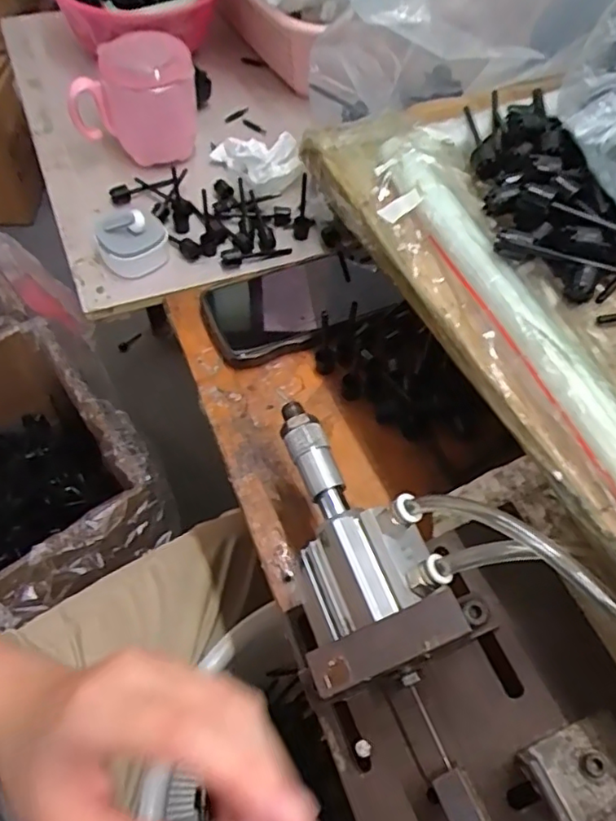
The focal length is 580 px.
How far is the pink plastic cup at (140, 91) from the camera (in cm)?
53.7
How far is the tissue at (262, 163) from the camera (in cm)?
54.7
